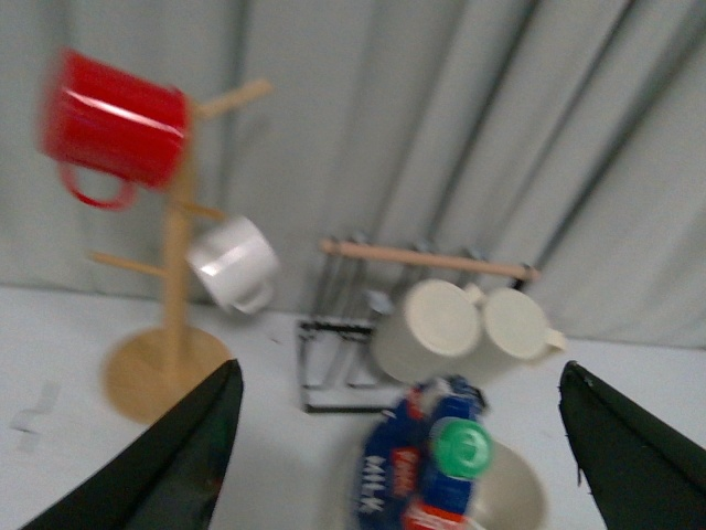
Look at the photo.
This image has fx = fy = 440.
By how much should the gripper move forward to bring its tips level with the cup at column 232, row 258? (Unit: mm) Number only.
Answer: 265
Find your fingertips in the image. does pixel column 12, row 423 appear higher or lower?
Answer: lower
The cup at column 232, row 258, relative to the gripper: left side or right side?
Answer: left
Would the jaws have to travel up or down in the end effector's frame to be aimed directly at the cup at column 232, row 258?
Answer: down
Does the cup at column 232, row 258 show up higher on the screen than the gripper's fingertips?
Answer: yes
